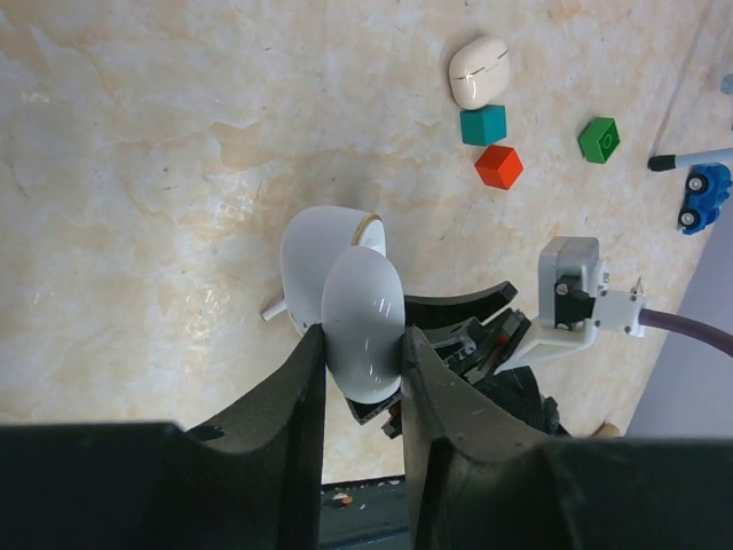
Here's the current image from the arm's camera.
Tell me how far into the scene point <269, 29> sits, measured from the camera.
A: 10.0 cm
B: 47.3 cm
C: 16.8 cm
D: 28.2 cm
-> D
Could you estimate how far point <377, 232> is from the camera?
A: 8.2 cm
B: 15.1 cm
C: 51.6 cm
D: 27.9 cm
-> B
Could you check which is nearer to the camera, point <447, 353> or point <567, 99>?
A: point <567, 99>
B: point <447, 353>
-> B
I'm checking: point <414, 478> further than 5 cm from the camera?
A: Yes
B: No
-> A
